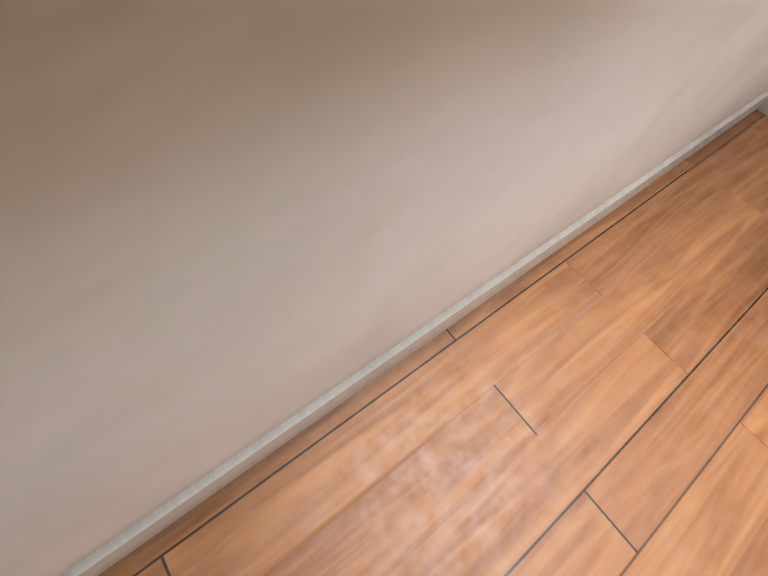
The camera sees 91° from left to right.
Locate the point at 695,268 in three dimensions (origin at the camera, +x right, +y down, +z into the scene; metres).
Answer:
(0.876, -0.055, 1.064)

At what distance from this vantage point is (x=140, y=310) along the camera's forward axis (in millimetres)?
250

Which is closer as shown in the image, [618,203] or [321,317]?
[321,317]

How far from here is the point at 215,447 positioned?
1.830 feet

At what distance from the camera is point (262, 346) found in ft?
1.32

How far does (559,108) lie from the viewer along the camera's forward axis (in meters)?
0.41

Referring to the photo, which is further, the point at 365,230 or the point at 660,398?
the point at 660,398

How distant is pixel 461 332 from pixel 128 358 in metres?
0.73

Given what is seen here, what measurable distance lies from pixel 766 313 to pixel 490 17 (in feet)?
4.08

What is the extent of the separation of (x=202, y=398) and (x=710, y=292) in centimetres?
125.2

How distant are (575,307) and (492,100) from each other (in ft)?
2.59

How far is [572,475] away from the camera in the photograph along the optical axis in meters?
0.77

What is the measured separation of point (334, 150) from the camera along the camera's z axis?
0.25m

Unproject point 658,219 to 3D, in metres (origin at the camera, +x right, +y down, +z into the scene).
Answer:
(0.831, -0.207, 1.145)

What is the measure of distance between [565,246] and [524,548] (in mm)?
744

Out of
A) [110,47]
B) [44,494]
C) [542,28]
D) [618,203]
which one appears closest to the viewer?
[110,47]

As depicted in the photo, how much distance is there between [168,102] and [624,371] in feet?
3.36

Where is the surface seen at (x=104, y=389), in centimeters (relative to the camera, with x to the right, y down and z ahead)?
(-21.4, 7.8, 29.0)

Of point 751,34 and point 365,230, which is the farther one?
point 751,34

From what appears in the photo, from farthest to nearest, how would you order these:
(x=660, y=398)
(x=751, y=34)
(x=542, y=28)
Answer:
1. (x=660, y=398)
2. (x=751, y=34)
3. (x=542, y=28)

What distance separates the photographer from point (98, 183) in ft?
0.57

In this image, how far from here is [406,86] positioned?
0.25m

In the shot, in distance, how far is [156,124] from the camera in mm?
169
